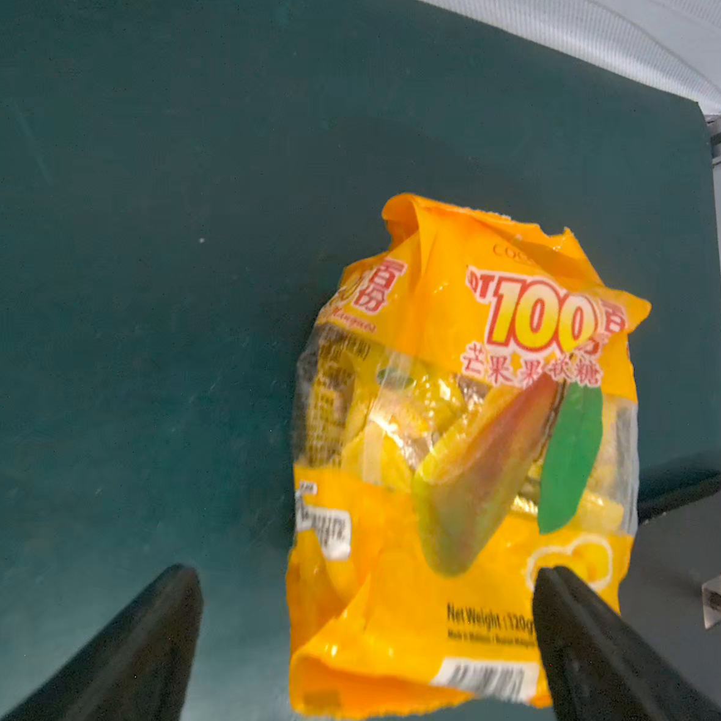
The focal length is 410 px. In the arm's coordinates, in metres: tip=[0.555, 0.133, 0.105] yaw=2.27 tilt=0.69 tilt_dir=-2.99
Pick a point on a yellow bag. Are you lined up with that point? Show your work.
Yellow bag: pixel (460, 444)
Where the gripper would land if lowered straight down: (327, 556)
Gap right in the picture ≈ 0.042 m
Gap up in the picture ≈ 0.030 m
Picture right, in the arm's axes = (cos(yaw), sin(yaw)) = (cos(2.27), sin(2.27)) = (-0.644, 0.765)
Picture up, in the arm's axes = (-sin(yaw), cos(yaw)) = (-0.765, -0.644)
Move = gap right × picture right + gap up × picture up = 0.042 × (-0.644, 0.765) + 0.030 × (-0.765, -0.644) = (-0.050, 0.013) m
New position = tip + move = (0.555, 0.133) + (-0.050, 0.013) = (0.505, 0.146) m
Distance to move = √((-0.050)² + 0.013²) = 0.052 m
Lined up (within 0.02 m)? 0.052 ≥ 0.02, so no
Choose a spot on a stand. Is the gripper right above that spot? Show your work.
Stand: pixel (712, 540)
Where the gripper would land if lowered straight down: (327, 556)
Gap right in the picture ≈ 0.265 m
Gap up in the picture ≈ -0.035 m, after correcting for the viewing angle (in raw pixels, the point is above the landing spot)
Picture right, in the arm's axes = (cos(yaw), sin(yaw)) = (cos(2.27), sin(2.27)) = (-0.644, 0.765)
Picture up, in the arm's axes = (-sin(yaw), cos(yaw)) = (-0.765, -0.644)
Move = gap right × picture right + gap up × picture up = 0.265 × (-0.644, 0.765) + (-0.035) × (-0.765, -0.644) = (-0.144, 0.225) m
New position = tip + move = (0.555, 0.133) + (-0.144, 0.225) = (0.411, 0.358) m
Distance to move = √((-0.144)² + 0.225²) = 0.267 m
Lined up (within 0.02 m)? 0.267 ≥ 0.02, so no
